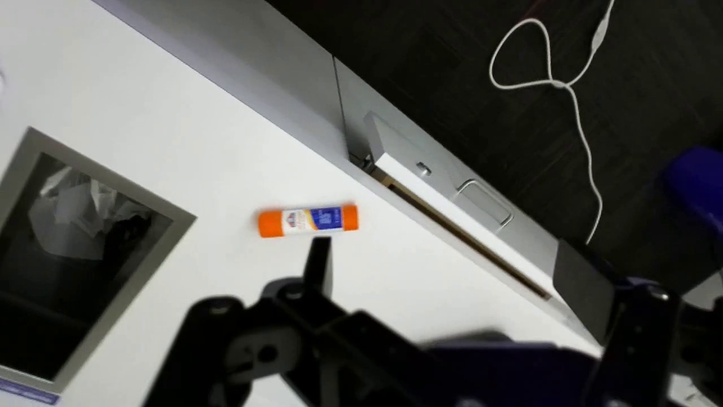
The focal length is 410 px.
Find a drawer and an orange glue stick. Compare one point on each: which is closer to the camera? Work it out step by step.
Drawer: pixel (469, 211), depth ≈ 57.1 cm
Orange glue stick: pixel (308, 220), depth ≈ 43.9 cm
Compare the depths: 43.9 < 57.1
Answer: orange glue stick
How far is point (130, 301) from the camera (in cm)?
51.3
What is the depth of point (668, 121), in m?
1.526
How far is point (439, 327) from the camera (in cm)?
58.3
